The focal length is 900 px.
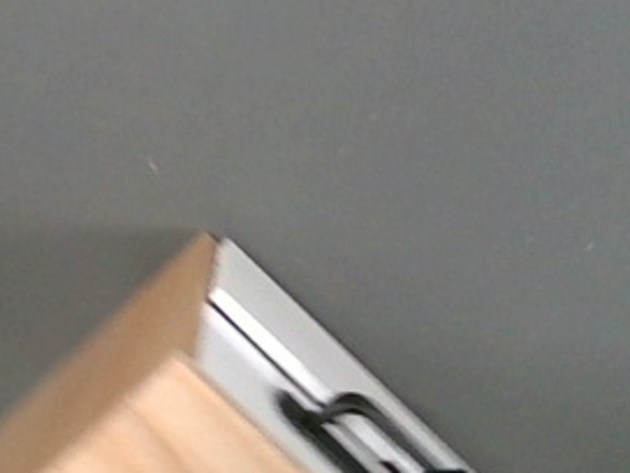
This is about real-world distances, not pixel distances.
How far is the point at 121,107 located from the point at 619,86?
320mm

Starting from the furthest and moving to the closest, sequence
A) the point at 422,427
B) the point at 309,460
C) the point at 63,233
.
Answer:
the point at 422,427 > the point at 63,233 > the point at 309,460

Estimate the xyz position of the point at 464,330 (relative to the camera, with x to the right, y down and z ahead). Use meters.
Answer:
(0.101, 0.064, 0.632)

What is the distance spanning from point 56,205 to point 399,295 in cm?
24.0

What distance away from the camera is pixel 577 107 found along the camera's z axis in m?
0.593

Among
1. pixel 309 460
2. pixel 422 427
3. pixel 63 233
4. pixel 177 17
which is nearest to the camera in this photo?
pixel 309 460

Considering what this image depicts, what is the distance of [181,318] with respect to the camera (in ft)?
1.495

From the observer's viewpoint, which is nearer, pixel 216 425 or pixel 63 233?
pixel 216 425

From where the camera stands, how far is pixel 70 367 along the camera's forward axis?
589mm

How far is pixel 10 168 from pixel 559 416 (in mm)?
416

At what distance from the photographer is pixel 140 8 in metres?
0.558

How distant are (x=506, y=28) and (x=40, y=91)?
0.988 feet

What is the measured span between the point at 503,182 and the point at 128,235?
25.2 centimetres

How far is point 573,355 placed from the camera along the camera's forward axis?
0.642 m

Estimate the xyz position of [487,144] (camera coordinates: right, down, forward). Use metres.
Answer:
(0.111, -0.060, 0.597)

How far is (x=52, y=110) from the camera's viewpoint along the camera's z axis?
0.573 metres

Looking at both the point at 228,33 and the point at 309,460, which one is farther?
the point at 228,33

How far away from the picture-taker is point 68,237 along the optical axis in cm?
59.9

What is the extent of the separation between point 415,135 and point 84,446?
297 millimetres

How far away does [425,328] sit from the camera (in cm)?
63.1

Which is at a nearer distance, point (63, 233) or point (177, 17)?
point (177, 17)

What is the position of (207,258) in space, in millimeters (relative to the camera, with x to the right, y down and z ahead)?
(-66, 13, 544)

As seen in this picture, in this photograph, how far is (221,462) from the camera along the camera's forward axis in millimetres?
417
